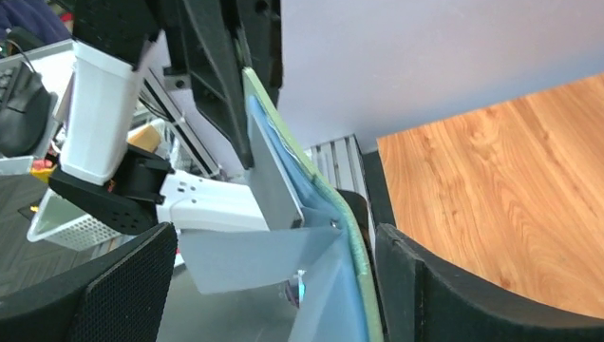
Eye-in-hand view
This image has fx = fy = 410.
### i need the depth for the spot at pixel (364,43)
69 centimetres

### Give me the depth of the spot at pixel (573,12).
66 centimetres

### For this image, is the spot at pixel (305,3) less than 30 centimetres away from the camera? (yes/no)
No

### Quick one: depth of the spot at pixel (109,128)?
40 centimetres

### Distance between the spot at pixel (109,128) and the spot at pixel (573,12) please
71 centimetres

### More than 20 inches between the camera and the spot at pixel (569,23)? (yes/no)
Yes

